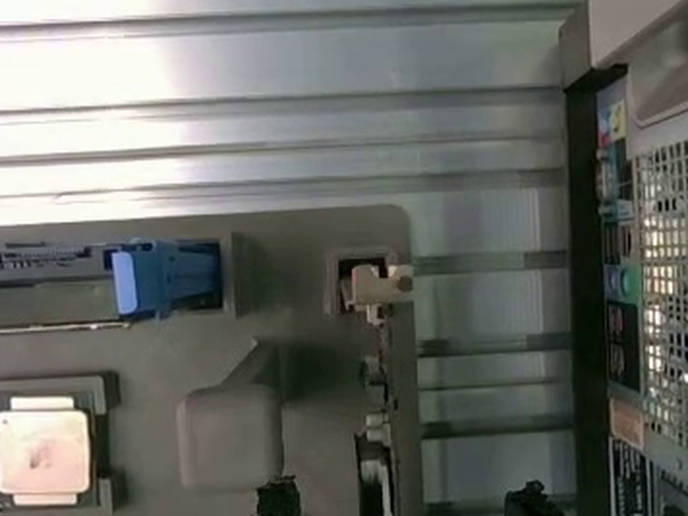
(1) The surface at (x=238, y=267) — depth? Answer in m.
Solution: 0.34 m
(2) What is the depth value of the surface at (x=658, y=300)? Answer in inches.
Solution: 11 in
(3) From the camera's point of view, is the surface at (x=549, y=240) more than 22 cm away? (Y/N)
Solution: Y
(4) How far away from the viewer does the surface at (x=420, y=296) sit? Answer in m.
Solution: 0.37 m
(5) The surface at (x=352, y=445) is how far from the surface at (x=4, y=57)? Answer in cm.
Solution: 25 cm
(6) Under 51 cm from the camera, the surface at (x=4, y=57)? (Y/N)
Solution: Y
